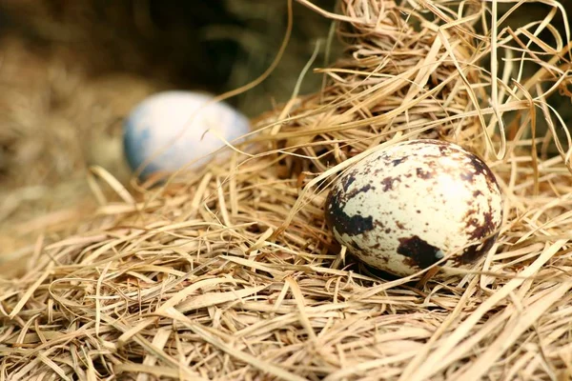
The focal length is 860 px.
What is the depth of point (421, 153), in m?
0.15
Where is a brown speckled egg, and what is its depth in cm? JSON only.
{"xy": [417, 208], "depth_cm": 14.4}
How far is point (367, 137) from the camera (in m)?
0.17
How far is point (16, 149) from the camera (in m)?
0.26
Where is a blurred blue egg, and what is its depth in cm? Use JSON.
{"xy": [179, 131], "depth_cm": 21.0}
